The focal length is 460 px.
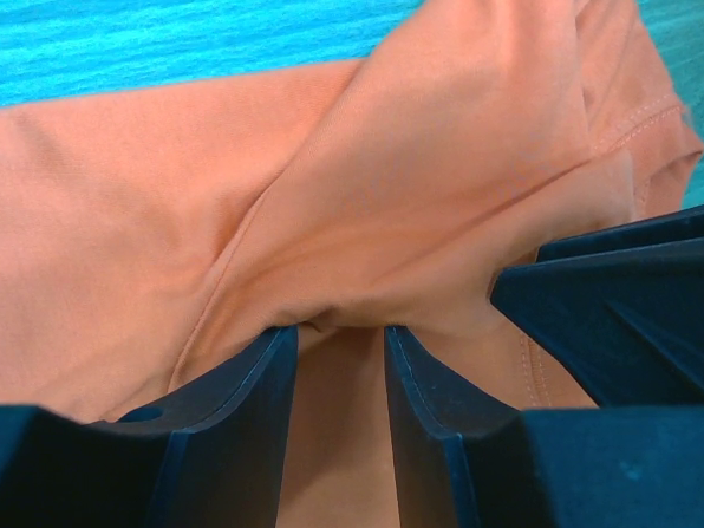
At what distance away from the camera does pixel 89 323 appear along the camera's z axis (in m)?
0.134

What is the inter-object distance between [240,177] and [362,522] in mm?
123

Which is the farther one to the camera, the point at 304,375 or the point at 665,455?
the point at 304,375

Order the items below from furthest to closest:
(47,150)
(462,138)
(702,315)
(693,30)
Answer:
(693,30) → (462,138) → (47,150) → (702,315)

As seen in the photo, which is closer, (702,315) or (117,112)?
(702,315)

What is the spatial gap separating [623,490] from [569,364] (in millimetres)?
104

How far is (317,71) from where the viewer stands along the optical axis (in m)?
0.157

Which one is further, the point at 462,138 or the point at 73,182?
the point at 462,138

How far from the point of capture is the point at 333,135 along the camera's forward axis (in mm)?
147

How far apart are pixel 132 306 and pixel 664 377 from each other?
14.0 cm

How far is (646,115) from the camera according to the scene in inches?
7.29

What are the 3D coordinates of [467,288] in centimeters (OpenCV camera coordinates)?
(4.0, 0.9, 15.8)

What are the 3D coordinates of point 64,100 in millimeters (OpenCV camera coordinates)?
(-86, -49, 138)

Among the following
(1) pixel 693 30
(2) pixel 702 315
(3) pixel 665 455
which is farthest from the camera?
(1) pixel 693 30

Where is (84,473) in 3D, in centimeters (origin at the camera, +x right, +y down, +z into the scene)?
(-2.4, 1.9, 4.1)

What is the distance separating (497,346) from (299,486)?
86 mm

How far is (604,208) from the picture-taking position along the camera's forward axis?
6.43 inches

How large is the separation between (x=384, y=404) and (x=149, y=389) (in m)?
0.076

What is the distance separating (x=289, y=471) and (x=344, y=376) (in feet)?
0.117

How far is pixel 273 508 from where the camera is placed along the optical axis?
0.107 metres

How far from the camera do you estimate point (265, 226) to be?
14.2 cm

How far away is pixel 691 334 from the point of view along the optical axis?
9.5 centimetres

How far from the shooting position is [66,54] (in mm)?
139
